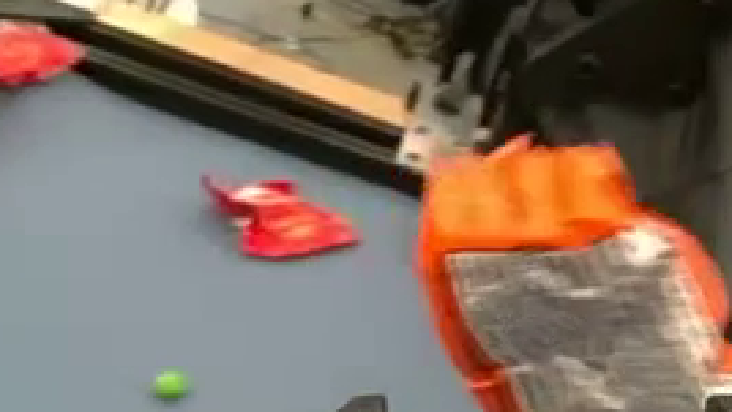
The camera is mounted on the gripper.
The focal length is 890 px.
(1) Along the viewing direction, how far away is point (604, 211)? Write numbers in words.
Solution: one hundred nine millimetres
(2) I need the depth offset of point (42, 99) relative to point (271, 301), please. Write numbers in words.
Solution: one hundred twenty-three millimetres
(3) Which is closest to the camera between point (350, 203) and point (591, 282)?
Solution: point (591, 282)
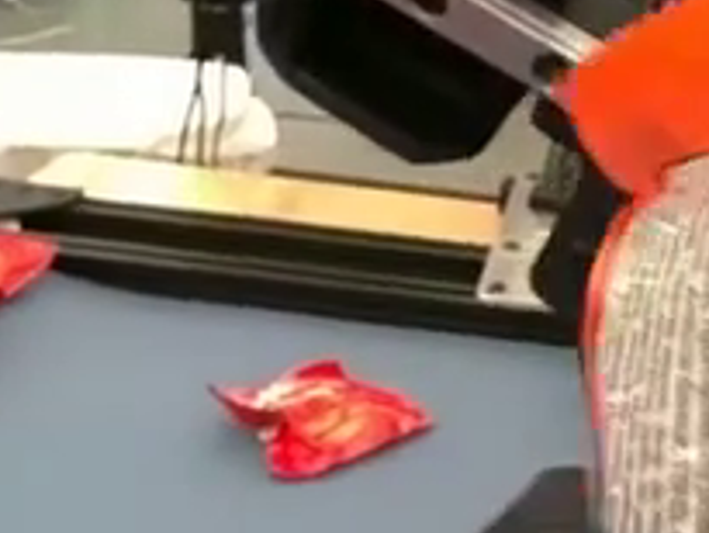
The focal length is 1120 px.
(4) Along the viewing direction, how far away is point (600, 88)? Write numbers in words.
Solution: one hundred two millimetres
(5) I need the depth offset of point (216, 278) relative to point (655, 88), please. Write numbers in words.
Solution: five hundred ten millimetres
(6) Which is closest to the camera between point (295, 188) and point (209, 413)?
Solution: point (209, 413)
